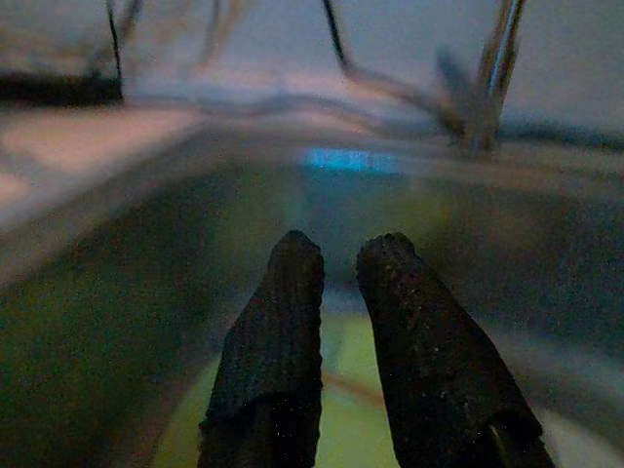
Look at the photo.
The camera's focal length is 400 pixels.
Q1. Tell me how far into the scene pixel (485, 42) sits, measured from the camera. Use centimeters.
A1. around 33 cm

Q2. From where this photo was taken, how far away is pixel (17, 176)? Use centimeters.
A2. around 28 cm

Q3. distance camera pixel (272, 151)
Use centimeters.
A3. around 35 cm

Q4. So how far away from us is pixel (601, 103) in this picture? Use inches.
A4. around 14 in

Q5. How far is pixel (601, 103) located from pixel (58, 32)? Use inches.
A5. around 22 in

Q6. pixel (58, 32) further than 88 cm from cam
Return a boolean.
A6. false

